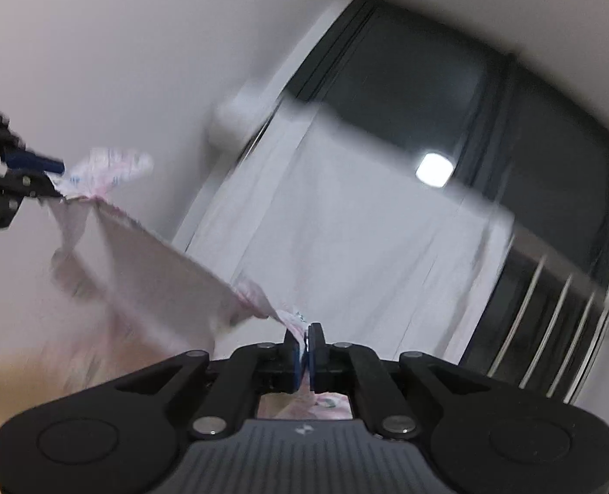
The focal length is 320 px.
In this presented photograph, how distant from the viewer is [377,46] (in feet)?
3.623

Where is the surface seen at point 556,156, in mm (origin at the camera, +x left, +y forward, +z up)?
(-1010, 972, 373)

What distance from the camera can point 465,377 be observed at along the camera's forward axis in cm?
7.0

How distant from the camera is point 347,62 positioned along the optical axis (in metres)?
1.095

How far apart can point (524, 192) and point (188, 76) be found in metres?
1.147

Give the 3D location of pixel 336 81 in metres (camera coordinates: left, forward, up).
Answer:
(-0.117, 1.083, 0.612)

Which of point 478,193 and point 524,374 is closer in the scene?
point 524,374

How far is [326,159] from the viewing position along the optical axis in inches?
34.22

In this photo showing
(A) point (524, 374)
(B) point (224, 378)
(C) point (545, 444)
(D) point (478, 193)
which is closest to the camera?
(C) point (545, 444)

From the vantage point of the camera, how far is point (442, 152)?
1014 millimetres

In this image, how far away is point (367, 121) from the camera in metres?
1.054

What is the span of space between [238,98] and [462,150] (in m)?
0.766

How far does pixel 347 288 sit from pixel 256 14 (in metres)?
0.856

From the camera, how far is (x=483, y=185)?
0.980m

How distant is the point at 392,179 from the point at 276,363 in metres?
0.841

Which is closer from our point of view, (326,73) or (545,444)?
(545,444)

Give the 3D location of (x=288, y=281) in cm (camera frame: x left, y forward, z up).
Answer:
(4.2, 82.3, -8.8)

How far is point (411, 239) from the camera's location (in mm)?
823

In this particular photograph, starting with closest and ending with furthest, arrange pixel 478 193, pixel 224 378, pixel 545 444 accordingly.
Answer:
pixel 545 444, pixel 224 378, pixel 478 193

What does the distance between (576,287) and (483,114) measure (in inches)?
28.29

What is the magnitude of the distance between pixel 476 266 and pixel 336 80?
0.806 meters

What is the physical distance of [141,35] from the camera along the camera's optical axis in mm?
519

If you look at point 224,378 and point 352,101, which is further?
point 352,101
